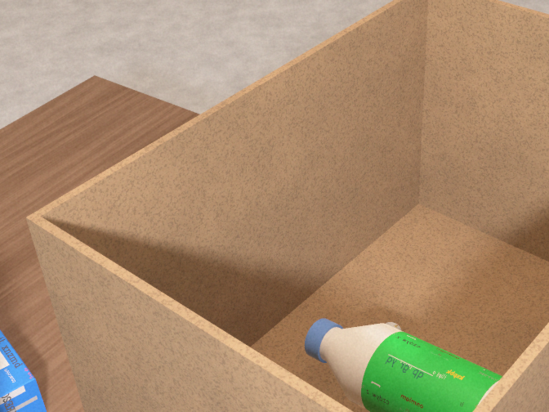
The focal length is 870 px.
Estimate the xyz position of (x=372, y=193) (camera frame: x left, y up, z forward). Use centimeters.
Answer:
(-8.4, 1.1, 73.7)

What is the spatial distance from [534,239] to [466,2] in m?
0.21

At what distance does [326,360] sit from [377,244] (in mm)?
173

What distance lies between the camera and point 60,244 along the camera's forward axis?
0.46 metres

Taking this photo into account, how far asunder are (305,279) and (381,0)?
2102mm

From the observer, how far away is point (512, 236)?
75.0 cm

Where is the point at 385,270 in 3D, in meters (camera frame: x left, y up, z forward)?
(-0.095, -0.055, 0.741)

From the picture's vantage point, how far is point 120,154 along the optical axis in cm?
91.5

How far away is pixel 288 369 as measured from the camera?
2.164 ft

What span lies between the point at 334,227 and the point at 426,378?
18.9 cm

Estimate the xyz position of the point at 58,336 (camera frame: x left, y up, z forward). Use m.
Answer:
(0.174, -0.105, 0.710)

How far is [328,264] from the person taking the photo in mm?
726

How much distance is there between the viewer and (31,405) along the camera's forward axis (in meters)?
0.63

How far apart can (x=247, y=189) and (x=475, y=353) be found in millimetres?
221

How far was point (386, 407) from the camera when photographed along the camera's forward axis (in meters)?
0.57

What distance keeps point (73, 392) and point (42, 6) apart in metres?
2.31

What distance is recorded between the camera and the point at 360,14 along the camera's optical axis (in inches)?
102.34

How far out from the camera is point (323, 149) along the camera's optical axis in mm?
654
